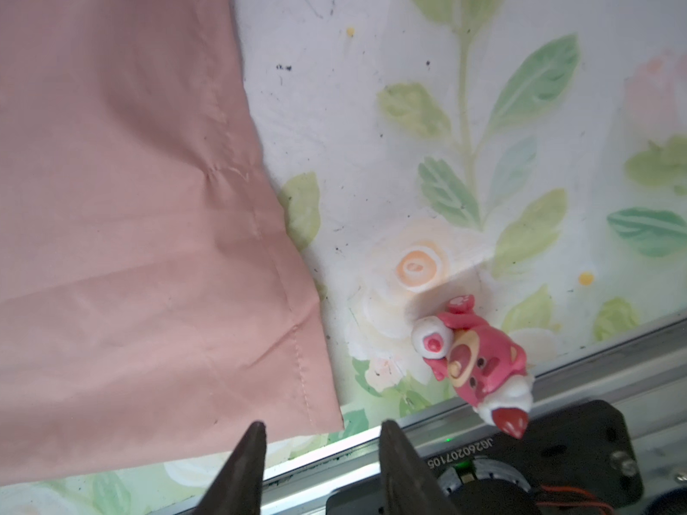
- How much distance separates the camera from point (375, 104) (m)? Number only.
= 0.164
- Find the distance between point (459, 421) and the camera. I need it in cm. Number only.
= 18.0
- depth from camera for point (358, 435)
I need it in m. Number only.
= 0.207
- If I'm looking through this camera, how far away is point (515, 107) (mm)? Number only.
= 167
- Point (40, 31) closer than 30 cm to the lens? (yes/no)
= yes
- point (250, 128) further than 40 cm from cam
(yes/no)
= no
